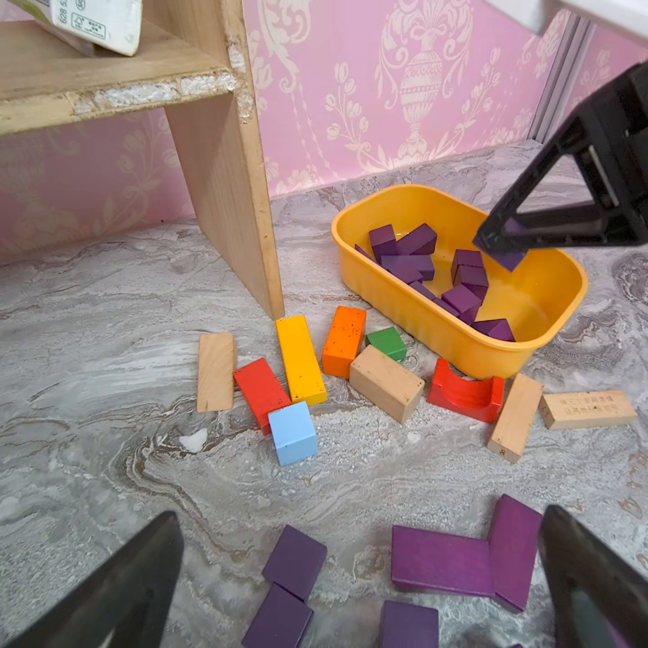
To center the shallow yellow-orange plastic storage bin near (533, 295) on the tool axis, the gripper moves 19.2 cm right and 7.5 cm down.
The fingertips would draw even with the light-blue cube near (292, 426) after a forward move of 14.6 cm.
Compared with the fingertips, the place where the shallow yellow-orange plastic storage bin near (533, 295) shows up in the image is higher.
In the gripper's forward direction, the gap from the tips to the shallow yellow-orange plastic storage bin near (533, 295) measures 31.2 cm.
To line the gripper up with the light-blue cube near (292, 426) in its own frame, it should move 5.2 cm left and 10.2 cm down.
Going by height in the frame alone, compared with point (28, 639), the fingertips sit higher.
